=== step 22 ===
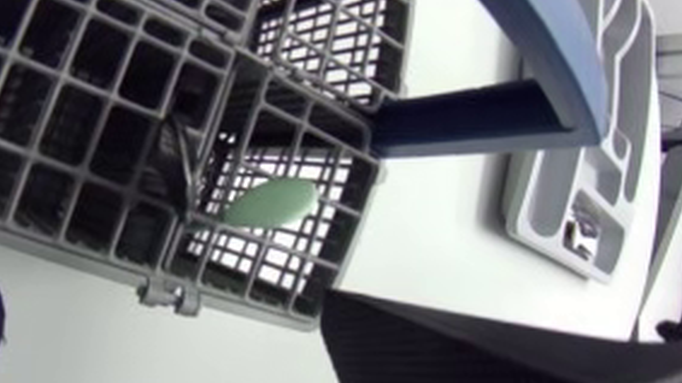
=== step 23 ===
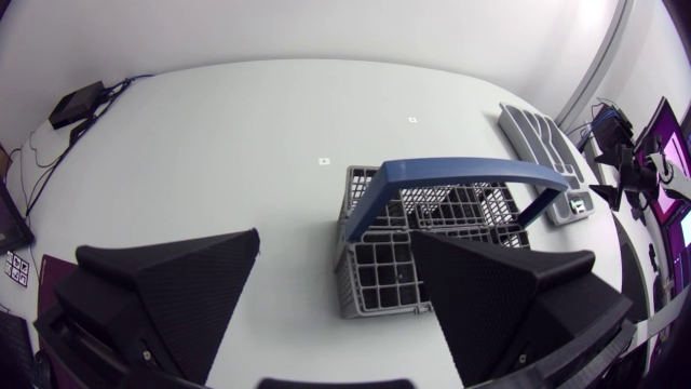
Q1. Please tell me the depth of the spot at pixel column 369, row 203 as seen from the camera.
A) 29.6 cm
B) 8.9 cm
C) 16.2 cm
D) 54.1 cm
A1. C)

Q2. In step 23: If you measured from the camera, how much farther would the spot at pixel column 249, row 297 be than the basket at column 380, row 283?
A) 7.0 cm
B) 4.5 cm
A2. A)

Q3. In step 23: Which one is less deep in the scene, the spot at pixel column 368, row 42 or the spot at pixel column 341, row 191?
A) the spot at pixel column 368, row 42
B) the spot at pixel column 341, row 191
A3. B)

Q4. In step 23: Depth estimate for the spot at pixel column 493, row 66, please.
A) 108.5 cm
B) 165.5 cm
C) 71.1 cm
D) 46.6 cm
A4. C)

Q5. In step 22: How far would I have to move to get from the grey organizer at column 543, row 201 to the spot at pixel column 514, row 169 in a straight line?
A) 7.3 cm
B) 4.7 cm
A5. A)

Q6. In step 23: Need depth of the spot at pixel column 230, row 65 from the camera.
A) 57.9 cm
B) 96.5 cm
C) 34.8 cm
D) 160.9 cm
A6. A)

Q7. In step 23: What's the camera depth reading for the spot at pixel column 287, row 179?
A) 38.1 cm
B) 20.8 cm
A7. A)

